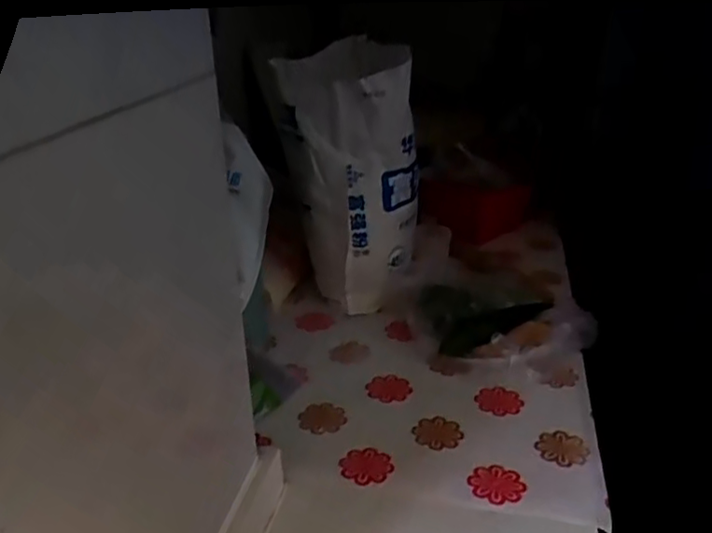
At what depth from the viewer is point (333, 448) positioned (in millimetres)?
701

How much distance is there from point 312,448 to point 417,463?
0.117 metres

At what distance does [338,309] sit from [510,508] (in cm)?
40.4

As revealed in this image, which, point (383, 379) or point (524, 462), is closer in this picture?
point (524, 462)

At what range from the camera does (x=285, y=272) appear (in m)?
0.977

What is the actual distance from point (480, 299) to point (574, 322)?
0.124 m

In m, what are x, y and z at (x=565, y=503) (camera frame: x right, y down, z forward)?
(0.200, 0.227, 0.611)

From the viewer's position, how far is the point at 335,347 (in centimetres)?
86.9

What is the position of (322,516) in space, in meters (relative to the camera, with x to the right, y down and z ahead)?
(-0.033, 0.243, 0.620)

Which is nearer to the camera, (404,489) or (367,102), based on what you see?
(404,489)

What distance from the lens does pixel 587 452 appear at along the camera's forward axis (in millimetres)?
670

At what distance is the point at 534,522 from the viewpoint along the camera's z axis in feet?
1.960

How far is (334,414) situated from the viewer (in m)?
0.750

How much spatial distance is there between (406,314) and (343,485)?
0.940 ft

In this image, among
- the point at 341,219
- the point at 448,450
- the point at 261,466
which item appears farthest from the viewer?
the point at 341,219

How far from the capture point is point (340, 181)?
863 mm

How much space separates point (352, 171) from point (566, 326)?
13.25 inches

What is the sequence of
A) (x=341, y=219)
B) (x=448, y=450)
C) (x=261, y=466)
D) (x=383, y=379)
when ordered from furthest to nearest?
(x=341, y=219) → (x=383, y=379) → (x=448, y=450) → (x=261, y=466)

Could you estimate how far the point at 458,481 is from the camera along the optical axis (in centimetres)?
65.1

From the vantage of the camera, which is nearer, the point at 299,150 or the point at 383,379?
the point at 383,379

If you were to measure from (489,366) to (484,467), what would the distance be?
15.0 centimetres

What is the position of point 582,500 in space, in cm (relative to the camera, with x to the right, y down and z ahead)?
(21.8, 22.5, 61.3)

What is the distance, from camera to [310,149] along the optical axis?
0.877 m
